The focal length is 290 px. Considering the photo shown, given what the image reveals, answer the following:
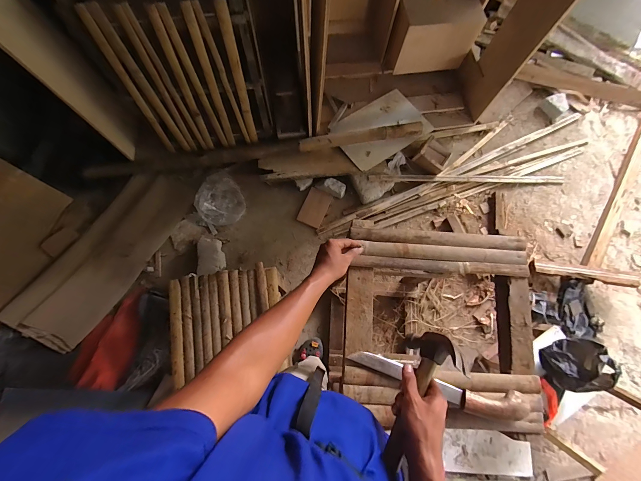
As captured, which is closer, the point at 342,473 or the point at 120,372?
the point at 342,473

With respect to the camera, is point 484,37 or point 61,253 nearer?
point 61,253

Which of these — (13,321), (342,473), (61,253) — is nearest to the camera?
(342,473)

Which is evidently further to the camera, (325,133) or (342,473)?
(325,133)

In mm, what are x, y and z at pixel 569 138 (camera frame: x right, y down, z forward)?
(1423, -583, 1633)

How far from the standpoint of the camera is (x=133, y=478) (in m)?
0.19

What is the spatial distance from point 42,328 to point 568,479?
2.37m

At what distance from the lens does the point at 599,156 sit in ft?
5.35

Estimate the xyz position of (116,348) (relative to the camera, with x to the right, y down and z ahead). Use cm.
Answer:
(-89.4, 47.6, 125.4)

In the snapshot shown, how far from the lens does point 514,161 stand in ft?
5.16

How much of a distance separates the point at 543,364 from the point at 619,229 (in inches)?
39.77

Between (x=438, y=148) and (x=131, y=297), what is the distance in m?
1.67

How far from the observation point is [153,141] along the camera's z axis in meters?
1.43

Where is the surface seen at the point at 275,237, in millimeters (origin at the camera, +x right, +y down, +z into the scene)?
(-234, -16, 1494)

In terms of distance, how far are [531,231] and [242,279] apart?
1478 mm

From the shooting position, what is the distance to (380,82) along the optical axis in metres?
1.61

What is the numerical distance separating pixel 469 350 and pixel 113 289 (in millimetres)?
1730

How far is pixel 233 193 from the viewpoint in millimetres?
1485

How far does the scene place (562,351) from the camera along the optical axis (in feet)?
3.38

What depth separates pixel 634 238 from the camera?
5.052 feet

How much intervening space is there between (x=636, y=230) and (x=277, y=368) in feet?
7.03

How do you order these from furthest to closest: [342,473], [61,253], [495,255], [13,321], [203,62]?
[61,253] → [13,321] → [203,62] → [495,255] → [342,473]

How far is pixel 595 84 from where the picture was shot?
1691 millimetres
